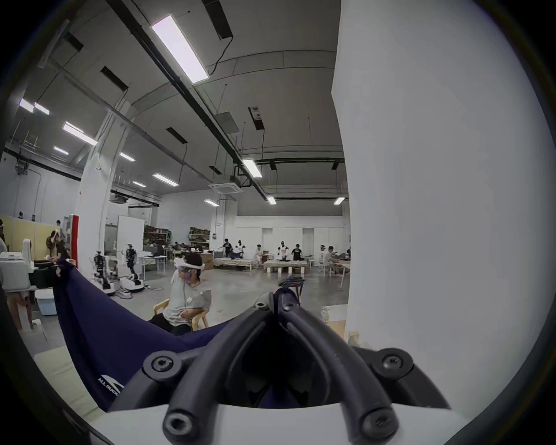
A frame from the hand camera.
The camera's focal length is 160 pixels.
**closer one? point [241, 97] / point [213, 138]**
point [241, 97]

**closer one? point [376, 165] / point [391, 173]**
point [391, 173]

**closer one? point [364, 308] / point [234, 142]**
point [364, 308]

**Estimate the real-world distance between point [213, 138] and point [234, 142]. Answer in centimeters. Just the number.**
87

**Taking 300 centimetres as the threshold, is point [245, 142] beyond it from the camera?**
Yes

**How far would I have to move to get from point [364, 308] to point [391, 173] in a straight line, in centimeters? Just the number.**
80

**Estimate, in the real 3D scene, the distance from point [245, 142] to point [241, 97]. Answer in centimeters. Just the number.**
231

